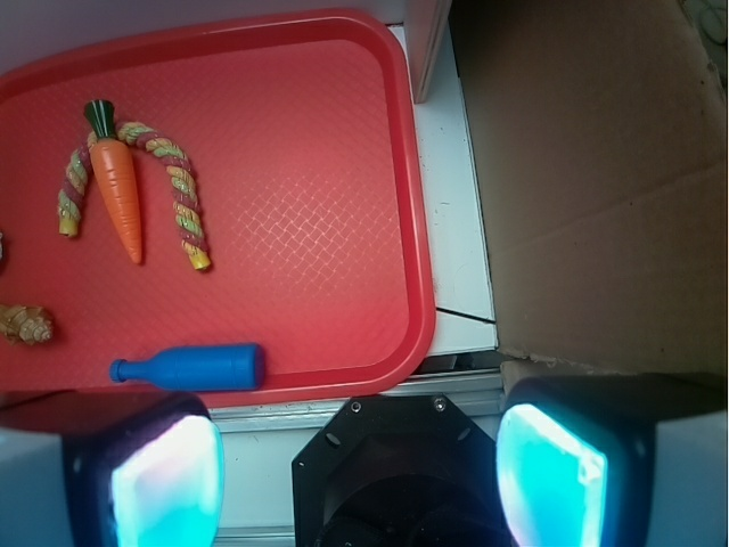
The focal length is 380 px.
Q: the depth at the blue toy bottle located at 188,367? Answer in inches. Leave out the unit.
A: 10.0
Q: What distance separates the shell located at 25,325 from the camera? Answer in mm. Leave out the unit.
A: 262
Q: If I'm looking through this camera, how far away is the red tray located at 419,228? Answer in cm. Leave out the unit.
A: 27.7
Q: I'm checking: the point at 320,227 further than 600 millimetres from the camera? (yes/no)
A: no
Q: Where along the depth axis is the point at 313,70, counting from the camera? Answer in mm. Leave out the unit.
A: 298
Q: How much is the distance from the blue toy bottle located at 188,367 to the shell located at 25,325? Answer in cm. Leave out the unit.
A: 13.4
